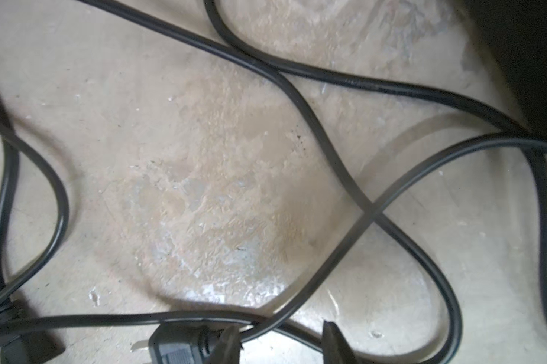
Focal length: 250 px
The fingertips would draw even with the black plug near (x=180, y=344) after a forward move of 1.9 centimetres.
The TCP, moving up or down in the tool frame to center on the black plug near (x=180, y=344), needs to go 3.0 centimetres down.
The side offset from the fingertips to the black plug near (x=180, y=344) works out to 5.0 centimetres to the left.
